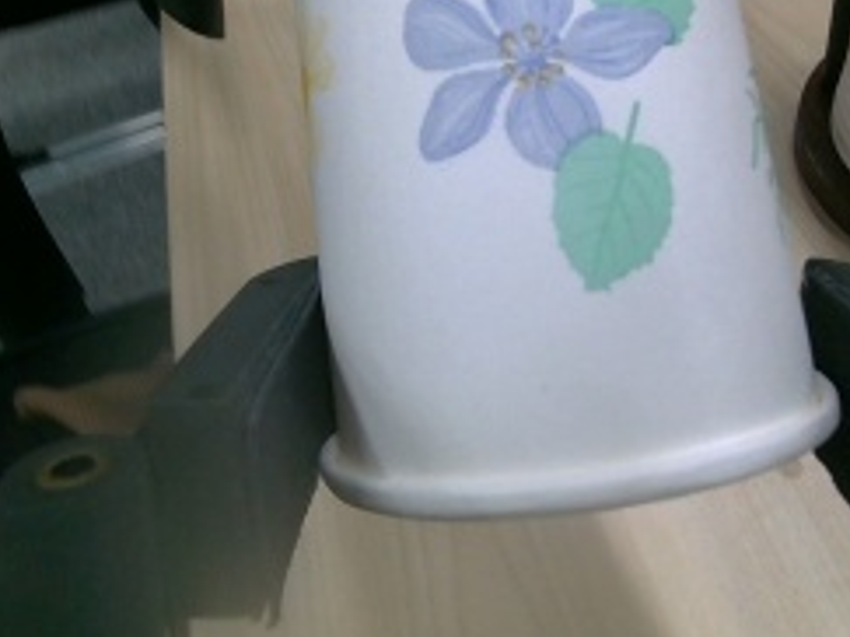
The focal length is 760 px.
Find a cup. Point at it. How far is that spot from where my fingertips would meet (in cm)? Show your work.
Where the fingertips would meet: pixel (562, 305), depth ≈ 11.2 cm
Cup: pixel (550, 194), depth ≈ 6.2 cm
Ahead = object depth − fingertip depth = 6.2 − 11.2 = -5.0 cm
Right of the fingertips ≈ -0.5 cm
Down from the fingertips ≈ -1.2 cm
Straight-line distance = √(ahead² + right² + down²) = √((-5.0)² + (-0.5)² + (-1.2)²) = 5.2 cm
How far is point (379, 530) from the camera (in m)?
0.189
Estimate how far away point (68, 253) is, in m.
1.181
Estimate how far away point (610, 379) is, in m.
0.062
